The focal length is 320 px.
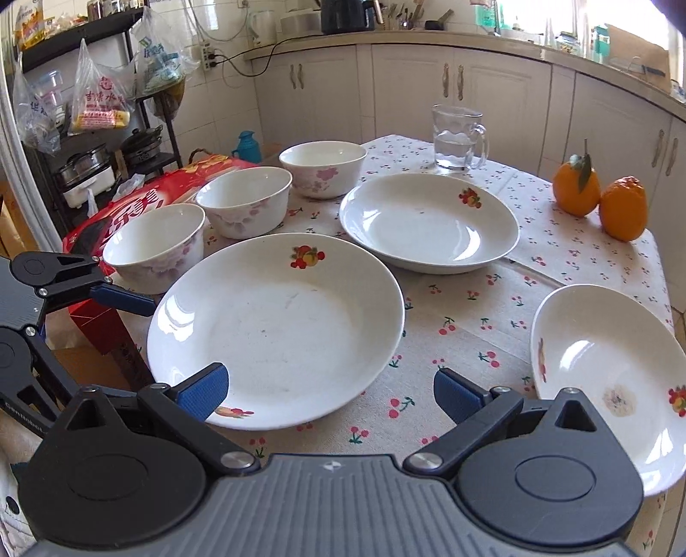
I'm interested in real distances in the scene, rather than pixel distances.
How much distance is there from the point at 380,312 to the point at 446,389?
0.110m

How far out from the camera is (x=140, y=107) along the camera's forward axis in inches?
46.25

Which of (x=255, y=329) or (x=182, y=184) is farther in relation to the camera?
(x=182, y=184)

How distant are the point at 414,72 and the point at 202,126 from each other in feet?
3.837

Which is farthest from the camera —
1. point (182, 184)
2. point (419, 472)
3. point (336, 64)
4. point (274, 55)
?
point (274, 55)

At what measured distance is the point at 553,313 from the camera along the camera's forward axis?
0.198 m

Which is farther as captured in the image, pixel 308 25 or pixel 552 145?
pixel 308 25

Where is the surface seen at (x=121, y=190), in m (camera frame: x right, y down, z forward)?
(-0.745, -0.368, 0.904)

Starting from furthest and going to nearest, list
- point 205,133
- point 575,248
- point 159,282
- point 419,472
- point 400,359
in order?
1. point 205,133
2. point 575,248
3. point 159,282
4. point 400,359
5. point 419,472

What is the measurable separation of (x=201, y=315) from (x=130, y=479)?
8.33 inches

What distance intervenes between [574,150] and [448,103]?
51.6cm

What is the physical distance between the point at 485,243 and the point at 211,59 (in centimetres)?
175.5

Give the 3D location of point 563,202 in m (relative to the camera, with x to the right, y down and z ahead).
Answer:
(0.327, -0.130, 0.352)

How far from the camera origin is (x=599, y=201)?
0.318 meters

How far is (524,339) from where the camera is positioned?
21.6cm

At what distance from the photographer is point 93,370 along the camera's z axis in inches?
21.29

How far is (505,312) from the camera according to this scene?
0.237 m

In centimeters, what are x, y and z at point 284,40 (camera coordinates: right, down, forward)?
(-27.0, -142.6, 135.5)

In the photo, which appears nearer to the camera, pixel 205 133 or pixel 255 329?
pixel 255 329

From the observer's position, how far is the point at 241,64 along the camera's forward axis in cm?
144.9

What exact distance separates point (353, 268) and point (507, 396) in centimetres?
18.5

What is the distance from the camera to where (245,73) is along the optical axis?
4.941 ft

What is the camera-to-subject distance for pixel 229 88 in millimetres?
1490
